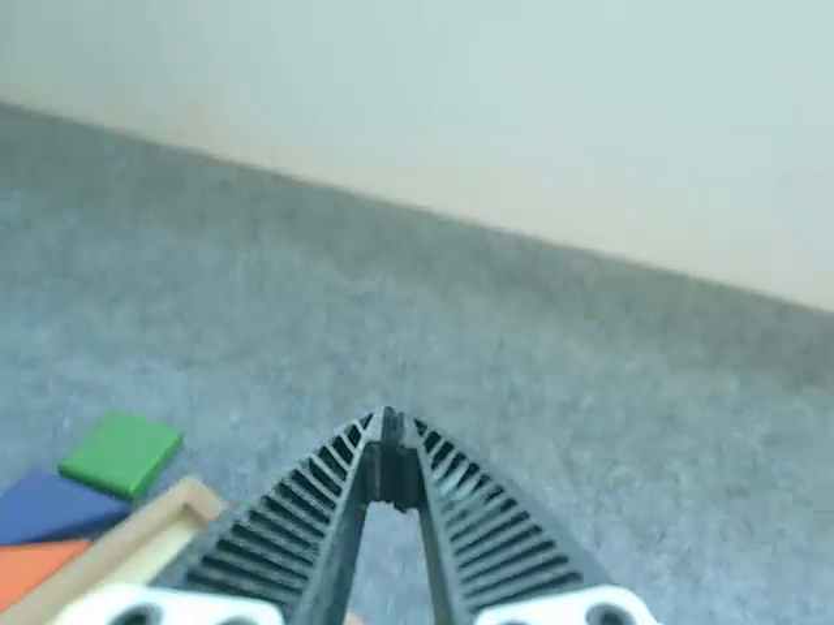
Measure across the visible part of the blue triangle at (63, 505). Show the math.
Actual size ≈ 2.5 cm
Endpoints: (61, 477), (66, 538)
Apparent size = √((66 - 61)² + (538 - 477)²) = 61 px
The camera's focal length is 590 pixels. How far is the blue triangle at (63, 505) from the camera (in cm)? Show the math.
Depth = focal length × actual size / apparent size = 590 × 2.5 / 61 = 24.2 cm
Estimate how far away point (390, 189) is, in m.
0.50
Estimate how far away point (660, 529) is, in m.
0.27
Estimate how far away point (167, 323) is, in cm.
33.0
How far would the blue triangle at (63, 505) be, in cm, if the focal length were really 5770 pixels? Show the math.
Depth = focal length × actual size / apparent size = 5770 × 2.5 / 61 = 236.5 cm
